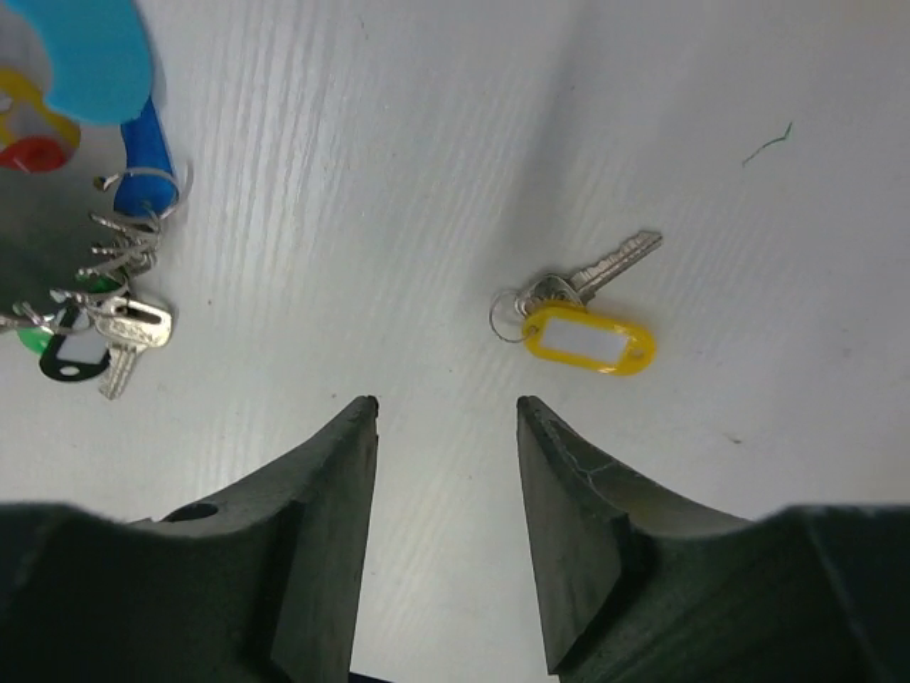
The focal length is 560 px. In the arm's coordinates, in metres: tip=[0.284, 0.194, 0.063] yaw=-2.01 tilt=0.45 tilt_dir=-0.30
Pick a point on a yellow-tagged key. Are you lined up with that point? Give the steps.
Yellow-tagged key: at (586, 342)
Where the gripper would land: (459, 321)
Error right in the image ~ 0.046 m
Error up in the image ~ -0.007 m
Image right, in the arm's axes = (cos(yaw), sin(yaw)) = (cos(-2.01), sin(-2.01)) = (-0.425, -0.905)
Image up, in the arm's axes = (-sin(yaw), cos(yaw)) = (0.905, -0.425)
Move = error right * image right + error up * image up = 0.046 * (-0.425, -0.905) + (-0.007) * (0.905, -0.425) = (-0.026, -0.039) m
New position = tip + move = (0.284, 0.194) + (-0.026, -0.039) = (0.258, 0.155) m
Length of the move = sqrt((-0.026)**2 + (-0.039)**2) = 0.047 m
Lined up (within 0.02 m)? 0.047 >= 0.02, so no
